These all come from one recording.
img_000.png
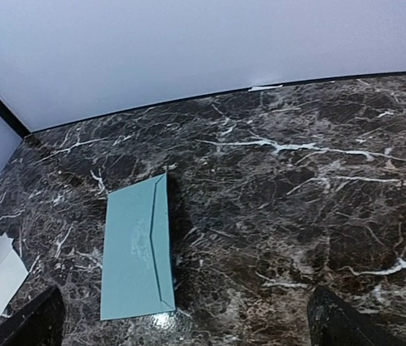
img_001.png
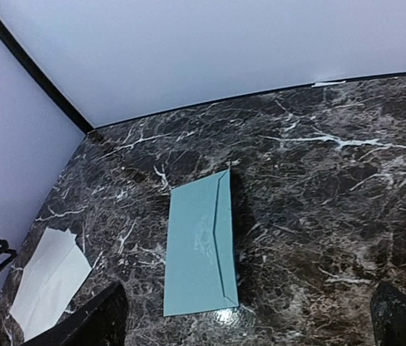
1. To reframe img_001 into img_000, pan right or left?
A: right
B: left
A
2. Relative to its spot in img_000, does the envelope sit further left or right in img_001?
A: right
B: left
A
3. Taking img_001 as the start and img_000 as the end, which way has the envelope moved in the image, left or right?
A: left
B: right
A
